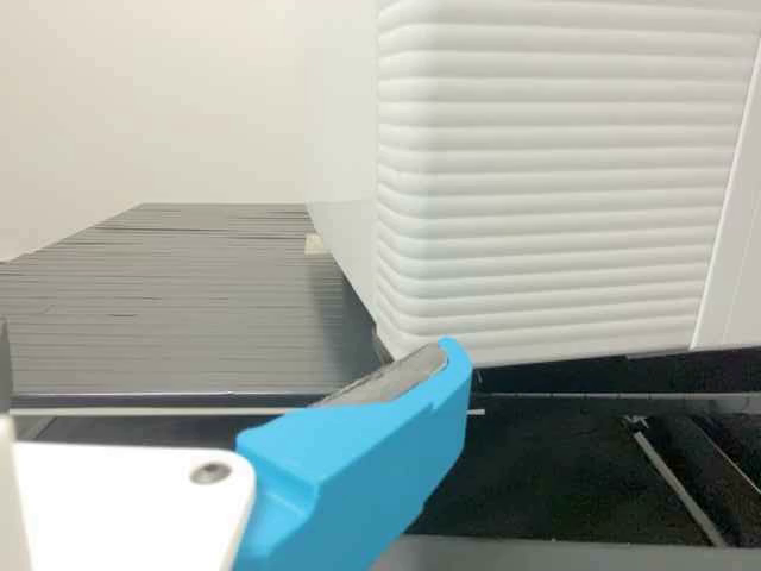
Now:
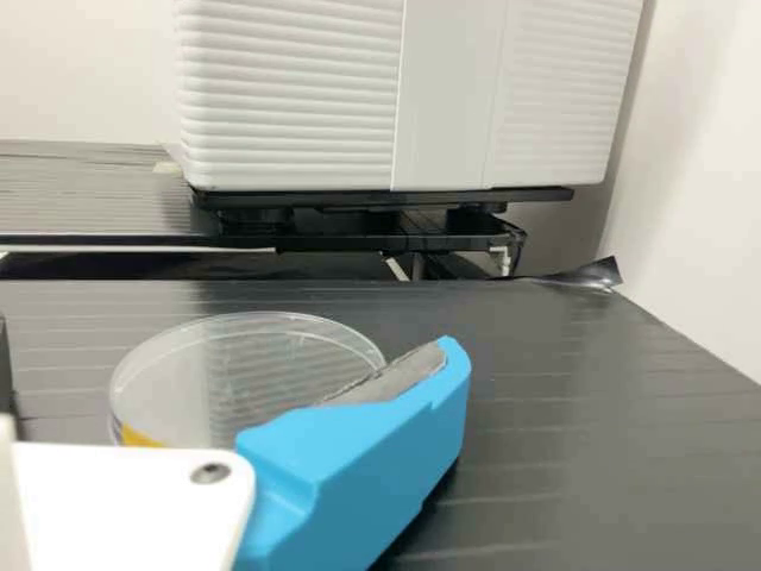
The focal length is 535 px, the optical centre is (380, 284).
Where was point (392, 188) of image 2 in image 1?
[693, 348]
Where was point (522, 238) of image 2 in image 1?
out of view
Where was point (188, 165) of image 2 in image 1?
[388, 333]
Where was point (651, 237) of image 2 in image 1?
out of view
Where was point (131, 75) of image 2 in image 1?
[276, 133]
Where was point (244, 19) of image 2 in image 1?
[493, 126]
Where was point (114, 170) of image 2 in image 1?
[263, 252]
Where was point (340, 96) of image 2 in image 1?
[628, 226]
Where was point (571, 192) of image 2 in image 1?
out of view
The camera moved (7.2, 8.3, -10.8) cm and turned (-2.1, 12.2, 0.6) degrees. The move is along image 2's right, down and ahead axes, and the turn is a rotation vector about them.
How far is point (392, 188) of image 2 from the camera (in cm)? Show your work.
In image 1: (693, 348)
Lens distortion: small
With the camera's turn undone = (693, 348) rotated by (2.1, -12.2, -0.6) degrees = (555, 321)
Parallax in x = 555 - 392 = 163 px
Pixels from centre = 555 - 380 = 175 px
Depth = (focal length * move right - pixels from centre * move ahead) / parallax = (535 * 7.2 - 175 * (-10.8)) / 163 = (3852 - (-1890)) / 163 = 5742 / 163 = 35.2 cm
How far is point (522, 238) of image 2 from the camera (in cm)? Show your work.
In image 1: out of view, so can't triangulate
Depth ≈ 43.0 cm
